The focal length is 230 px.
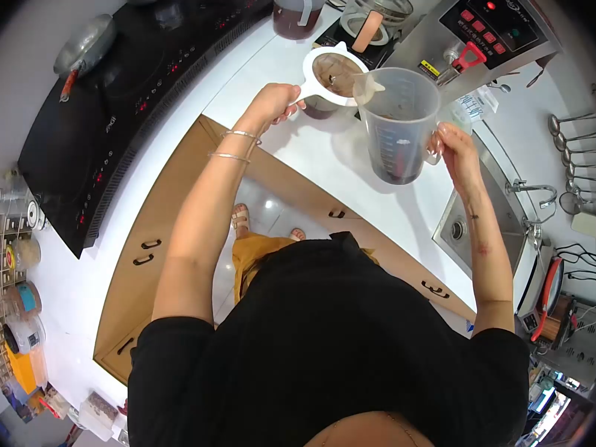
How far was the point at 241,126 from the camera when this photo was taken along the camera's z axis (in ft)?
0.927

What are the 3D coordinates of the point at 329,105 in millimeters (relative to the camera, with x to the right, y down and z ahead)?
(63, -233, 407)

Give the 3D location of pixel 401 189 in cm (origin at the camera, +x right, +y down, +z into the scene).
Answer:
(26.1, -8.7, 53.3)

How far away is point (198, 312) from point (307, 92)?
0.360 metres

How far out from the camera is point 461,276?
1.880 feet

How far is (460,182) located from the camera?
0.272 m

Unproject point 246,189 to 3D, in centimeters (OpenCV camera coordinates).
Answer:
(-28.4, -18.9, 124.4)

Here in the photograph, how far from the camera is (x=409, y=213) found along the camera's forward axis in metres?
0.542

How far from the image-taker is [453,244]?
0.795m

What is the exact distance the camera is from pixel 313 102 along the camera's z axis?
1.391 feet

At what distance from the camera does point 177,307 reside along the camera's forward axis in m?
0.201

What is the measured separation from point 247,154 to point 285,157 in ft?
0.650

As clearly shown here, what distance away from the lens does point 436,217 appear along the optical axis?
55.6 centimetres

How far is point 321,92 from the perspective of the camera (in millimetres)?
343
